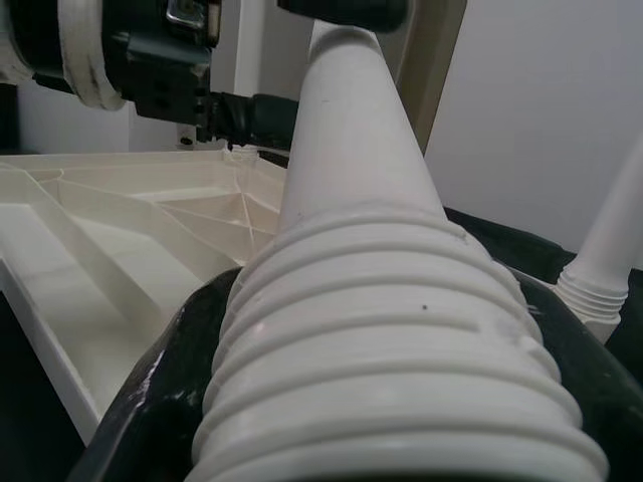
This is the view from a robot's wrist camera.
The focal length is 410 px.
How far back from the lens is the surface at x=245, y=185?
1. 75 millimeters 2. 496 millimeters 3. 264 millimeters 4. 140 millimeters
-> 2
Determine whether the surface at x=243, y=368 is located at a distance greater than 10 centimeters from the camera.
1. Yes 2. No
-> 2
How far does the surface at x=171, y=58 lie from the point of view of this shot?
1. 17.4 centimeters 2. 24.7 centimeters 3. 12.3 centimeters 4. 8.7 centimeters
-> 3
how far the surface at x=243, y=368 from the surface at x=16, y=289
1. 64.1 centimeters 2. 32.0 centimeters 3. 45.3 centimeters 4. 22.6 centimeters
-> 4
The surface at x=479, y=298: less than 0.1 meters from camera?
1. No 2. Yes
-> 2
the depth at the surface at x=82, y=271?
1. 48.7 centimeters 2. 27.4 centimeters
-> 2
